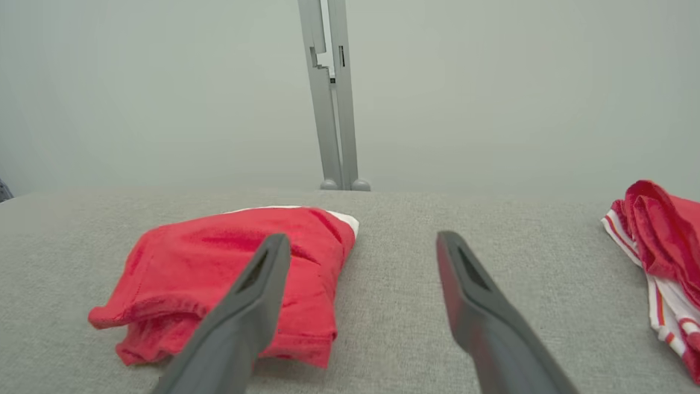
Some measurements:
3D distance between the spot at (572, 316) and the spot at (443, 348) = 4 inches
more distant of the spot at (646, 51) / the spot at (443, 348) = The spot at (646, 51)
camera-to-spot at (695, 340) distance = 8 inches
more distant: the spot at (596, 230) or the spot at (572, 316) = The spot at (596, 230)
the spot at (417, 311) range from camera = 10 inches
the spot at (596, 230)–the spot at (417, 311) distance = 8 inches
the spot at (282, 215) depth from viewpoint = 11 inches
